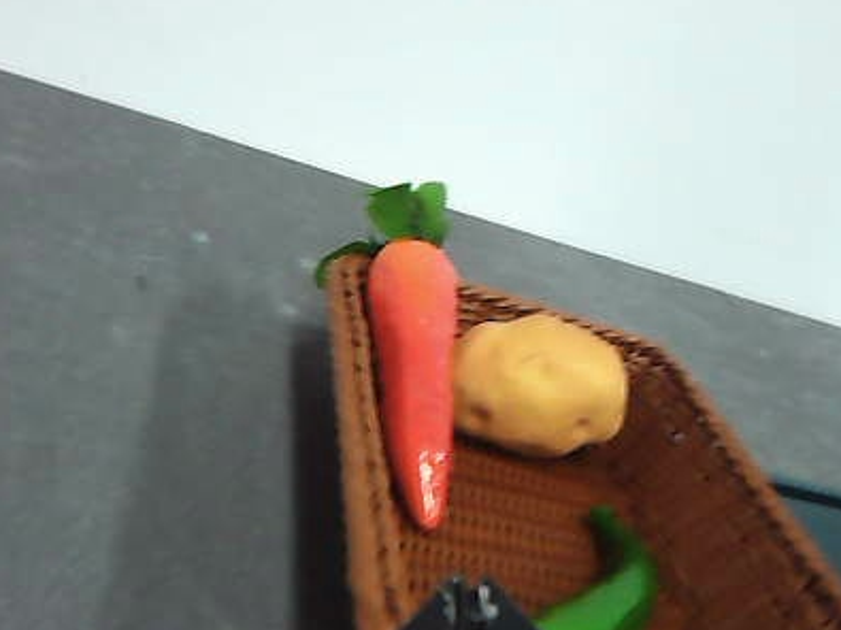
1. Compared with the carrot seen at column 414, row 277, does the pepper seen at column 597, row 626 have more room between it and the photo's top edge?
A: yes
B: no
A
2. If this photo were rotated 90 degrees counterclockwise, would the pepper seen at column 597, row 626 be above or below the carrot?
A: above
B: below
A
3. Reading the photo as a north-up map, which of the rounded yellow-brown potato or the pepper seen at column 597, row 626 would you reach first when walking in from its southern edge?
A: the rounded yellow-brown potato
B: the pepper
B
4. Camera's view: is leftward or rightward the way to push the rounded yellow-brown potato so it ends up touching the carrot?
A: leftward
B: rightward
A
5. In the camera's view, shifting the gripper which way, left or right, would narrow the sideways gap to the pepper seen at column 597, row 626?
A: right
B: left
A
